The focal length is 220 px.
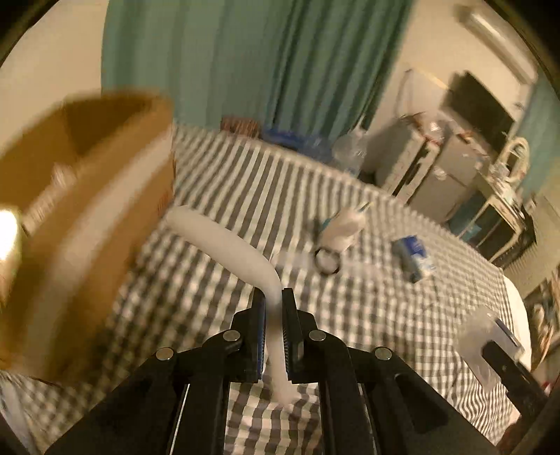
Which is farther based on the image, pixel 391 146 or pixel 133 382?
pixel 391 146

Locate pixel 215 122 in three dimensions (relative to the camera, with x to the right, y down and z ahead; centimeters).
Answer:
(-30.9, -63.7, 102.0)

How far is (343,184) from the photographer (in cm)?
35.4

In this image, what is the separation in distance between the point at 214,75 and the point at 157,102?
2.930 feet

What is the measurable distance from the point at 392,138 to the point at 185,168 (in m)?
1.678

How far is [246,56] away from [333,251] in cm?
129.8

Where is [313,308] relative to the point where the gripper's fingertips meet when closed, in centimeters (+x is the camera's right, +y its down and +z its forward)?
(4.4, 3.8, 8.4)

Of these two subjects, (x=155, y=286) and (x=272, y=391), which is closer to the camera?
(x=272, y=391)

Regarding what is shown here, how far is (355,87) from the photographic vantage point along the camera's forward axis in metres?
1.305

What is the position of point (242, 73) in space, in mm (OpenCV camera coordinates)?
(-176, -1010, 1016)

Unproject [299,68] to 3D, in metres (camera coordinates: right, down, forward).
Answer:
(0.226, -1.370, 1.318)

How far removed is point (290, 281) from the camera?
22.8 centimetres

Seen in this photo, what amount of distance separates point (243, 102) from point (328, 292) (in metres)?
1.478

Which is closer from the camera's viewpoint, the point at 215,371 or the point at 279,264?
the point at 215,371

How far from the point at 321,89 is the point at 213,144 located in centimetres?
157.8

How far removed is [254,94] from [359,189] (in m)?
1.415

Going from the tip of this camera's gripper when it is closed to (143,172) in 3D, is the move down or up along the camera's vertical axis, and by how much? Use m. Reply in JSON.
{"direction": "up", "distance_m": 0.090}

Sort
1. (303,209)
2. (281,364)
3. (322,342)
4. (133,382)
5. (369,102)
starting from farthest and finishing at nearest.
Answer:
(369,102), (303,209), (281,364), (322,342), (133,382)

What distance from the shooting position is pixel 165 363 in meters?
0.059

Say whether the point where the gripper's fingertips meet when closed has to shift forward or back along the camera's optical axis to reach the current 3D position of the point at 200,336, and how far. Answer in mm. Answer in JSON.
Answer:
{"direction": "forward", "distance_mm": 42}

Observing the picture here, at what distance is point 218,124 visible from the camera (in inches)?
42.22

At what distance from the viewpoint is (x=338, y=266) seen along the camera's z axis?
256mm

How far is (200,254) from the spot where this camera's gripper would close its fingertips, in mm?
126

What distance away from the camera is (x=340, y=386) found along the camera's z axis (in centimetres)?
4.9

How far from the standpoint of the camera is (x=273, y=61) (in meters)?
1.246

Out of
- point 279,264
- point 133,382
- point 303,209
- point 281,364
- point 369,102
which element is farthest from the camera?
point 369,102

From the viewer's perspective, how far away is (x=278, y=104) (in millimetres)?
1571
